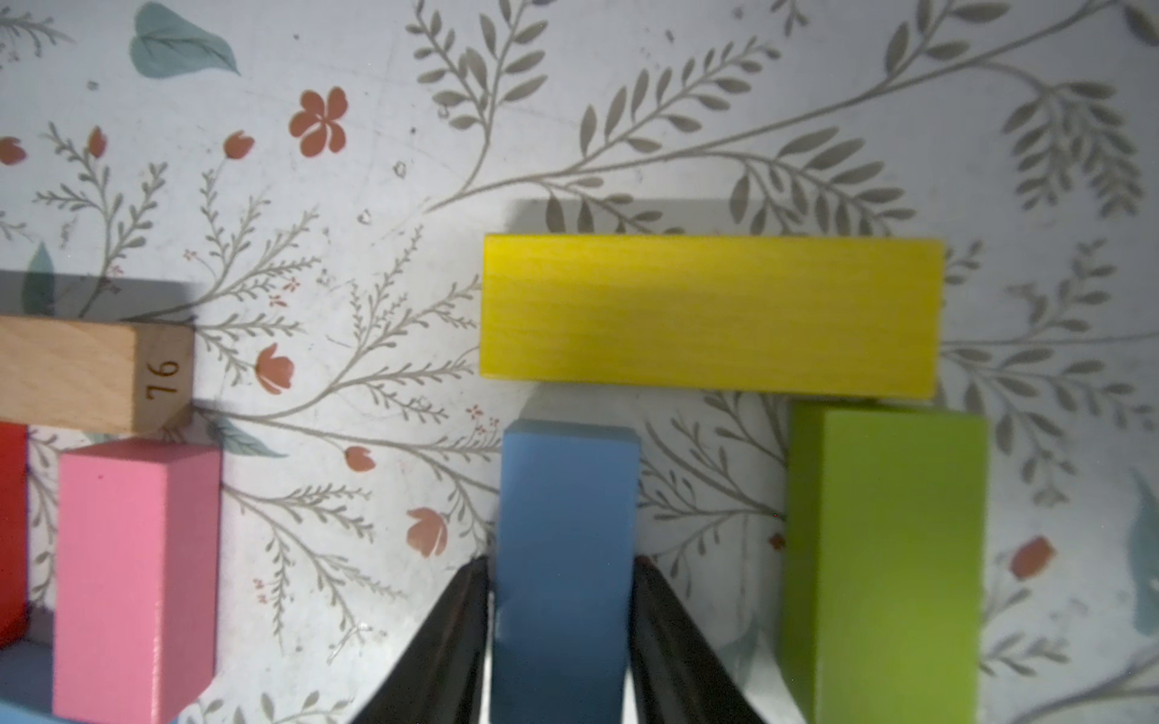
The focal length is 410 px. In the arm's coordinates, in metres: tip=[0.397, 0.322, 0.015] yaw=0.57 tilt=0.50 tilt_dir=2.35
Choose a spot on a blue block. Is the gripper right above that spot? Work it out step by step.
Blue block: pixel (565, 544)
Spot straight below the gripper: (564, 586)
Gap right in the picture ~ 0.001 m
Gap up in the picture ~ 0.014 m
Picture right, in the arm's axes = (cos(yaw), sin(yaw)) = (cos(0.57), sin(0.57)) = (0.842, 0.540)
Picture up, in the arm's axes = (-sin(yaw), cos(yaw)) = (-0.540, 0.842)
Move = gap right * picture right + gap up * picture up = 0.001 * (0.842, 0.540) + 0.014 * (-0.540, 0.842) = (-0.007, 0.012) m
New position = tip + move = (0.397, 0.322) + (-0.007, 0.012) = (0.390, 0.334) m
Length of the move = sqrt((-0.007)**2 + 0.012**2) = 0.014 m
Lined up (within 0.02 m)? 0.014 < 0.02, so yes
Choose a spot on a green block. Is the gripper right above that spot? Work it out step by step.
Green block: pixel (887, 471)
Spot straight below the gripper: (564, 586)
Gap right in the picture ~ 0.062 m
Gap up in the picture ~ 0.030 m
Picture right, in the arm's axes = (cos(yaw), sin(yaw)) = (cos(0.57), sin(0.57)) = (0.842, 0.540)
Picture up, in the arm's axes = (-sin(yaw), cos(yaw)) = (-0.540, 0.842)
Move = gap right * picture right + gap up * picture up = 0.062 * (0.842, 0.540) + 0.030 * (-0.540, 0.842) = (0.036, 0.059) m
New position = tip + move = (0.397, 0.322) + (0.036, 0.059) = (0.433, 0.381) m
Length of the move = sqrt(0.036**2 + 0.059**2) = 0.069 m
Lined up (within 0.02 m)? 0.069 >= 0.02, so no
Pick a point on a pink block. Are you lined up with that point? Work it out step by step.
Pink block: pixel (139, 489)
Spot straight below the gripper: (564, 586)
Gap right in the picture ~ -0.099 m
Gap up in the picture ~ 0.020 m
Picture right, in the arm's axes = (cos(yaw), sin(yaw)) = (cos(0.57), sin(0.57)) = (0.842, 0.540)
Picture up, in the arm's axes = (-sin(yaw), cos(yaw)) = (-0.540, 0.842)
Move = gap right * picture right + gap up * picture up = -0.099 * (0.842, 0.540) + 0.020 * (-0.540, 0.842) = (-0.094, -0.037) m
New position = tip + move = (0.397, 0.322) + (-0.094, -0.037) = (0.303, 0.285) m
Length of the move = sqrt((-0.094)**2 + (-0.037)**2) = 0.101 m
Lined up (within 0.02 m)? 0.101 >= 0.02, so no
